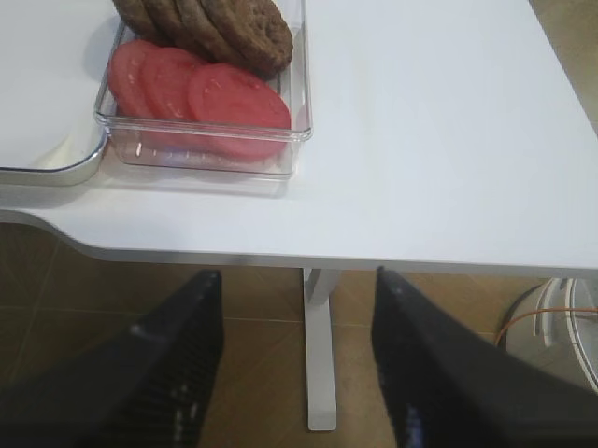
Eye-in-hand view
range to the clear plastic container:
29.1cm.
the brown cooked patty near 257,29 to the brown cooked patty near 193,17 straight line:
5.3cm.
